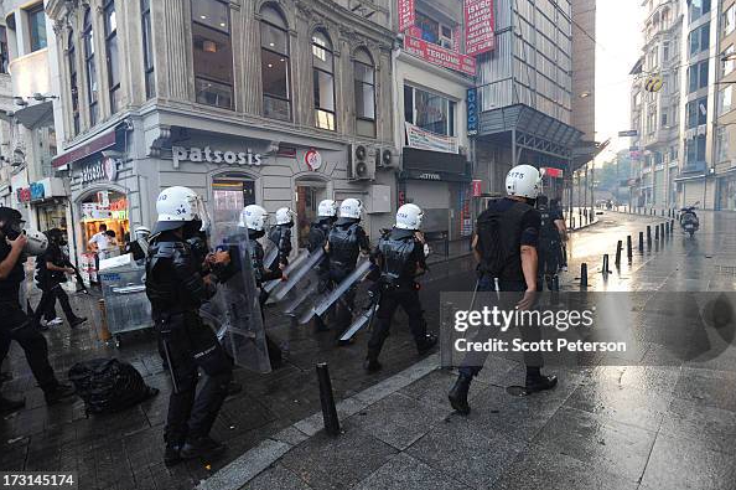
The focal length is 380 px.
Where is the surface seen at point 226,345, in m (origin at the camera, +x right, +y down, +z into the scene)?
(-1.66, 1.17, 4.47)

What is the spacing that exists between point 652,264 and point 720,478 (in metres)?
9.73

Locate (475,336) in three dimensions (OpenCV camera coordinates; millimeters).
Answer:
(936, 798, 3305)

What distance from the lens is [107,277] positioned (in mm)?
5626

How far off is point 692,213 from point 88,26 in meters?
23.8

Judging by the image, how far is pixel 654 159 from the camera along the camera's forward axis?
5609 cm

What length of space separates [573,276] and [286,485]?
9.15 m

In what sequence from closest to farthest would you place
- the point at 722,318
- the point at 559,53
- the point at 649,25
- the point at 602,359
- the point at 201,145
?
the point at 602,359, the point at 722,318, the point at 201,145, the point at 559,53, the point at 649,25

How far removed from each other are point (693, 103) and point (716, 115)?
5.75m

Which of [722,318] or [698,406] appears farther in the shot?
[722,318]

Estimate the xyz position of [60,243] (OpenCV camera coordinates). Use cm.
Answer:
(-608, -3, 757)

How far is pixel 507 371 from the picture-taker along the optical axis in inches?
165

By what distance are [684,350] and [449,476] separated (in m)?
3.77

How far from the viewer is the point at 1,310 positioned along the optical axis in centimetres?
370

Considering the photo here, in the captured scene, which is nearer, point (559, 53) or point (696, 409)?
point (696, 409)

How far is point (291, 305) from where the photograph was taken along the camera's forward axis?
706 centimetres

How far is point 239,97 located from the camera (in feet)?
34.6

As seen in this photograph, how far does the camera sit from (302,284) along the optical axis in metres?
7.14

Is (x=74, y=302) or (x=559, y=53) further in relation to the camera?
(x=559, y=53)

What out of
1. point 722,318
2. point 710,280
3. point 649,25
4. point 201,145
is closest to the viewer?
point 722,318

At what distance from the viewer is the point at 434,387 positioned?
3904mm

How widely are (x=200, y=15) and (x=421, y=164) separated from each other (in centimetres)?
982

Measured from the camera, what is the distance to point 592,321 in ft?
19.1
